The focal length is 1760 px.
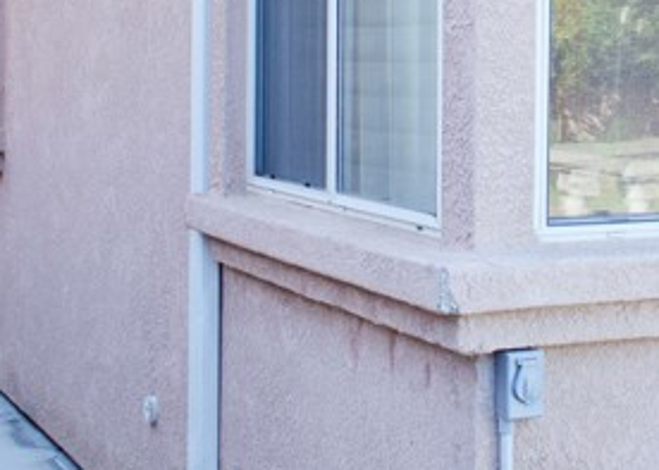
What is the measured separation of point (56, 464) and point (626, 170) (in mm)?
3516

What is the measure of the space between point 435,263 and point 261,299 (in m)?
1.33

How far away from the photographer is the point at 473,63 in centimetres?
363

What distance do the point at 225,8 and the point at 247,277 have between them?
0.77 m

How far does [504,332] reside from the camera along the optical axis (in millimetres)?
3599

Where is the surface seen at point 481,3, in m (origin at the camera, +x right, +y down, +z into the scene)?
(0.31, -0.48, 3.62)

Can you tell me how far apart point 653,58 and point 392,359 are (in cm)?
90

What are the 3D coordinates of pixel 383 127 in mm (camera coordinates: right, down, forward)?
(130, -261, 4269)

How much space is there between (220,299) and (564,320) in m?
1.71

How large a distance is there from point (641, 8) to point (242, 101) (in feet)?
4.85

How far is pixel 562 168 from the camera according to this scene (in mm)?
3814

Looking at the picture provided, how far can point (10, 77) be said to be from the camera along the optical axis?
7.87m

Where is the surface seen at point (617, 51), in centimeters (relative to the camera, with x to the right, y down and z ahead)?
(64, -41, 388)

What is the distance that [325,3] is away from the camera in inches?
180

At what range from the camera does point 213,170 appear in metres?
5.11

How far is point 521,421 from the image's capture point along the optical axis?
12.1ft

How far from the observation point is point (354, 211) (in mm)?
4368

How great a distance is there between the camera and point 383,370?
161 inches
